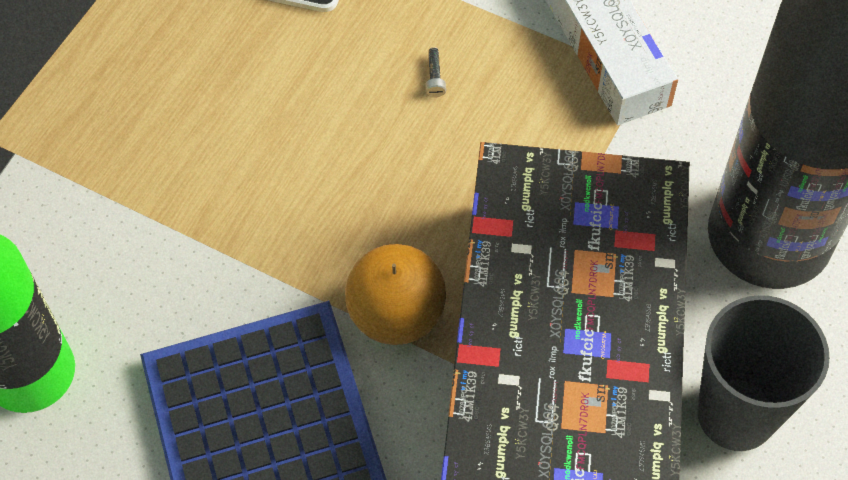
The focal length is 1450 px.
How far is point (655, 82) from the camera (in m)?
1.03
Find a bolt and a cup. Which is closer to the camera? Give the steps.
Bolt: at (435, 80), depth: about 105.6 cm
Cup: at (759, 368), depth: about 93.4 cm
Compare the depths: 93.4 < 105.6
Closer: cup
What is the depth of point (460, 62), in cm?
108.3
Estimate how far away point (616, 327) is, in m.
0.88
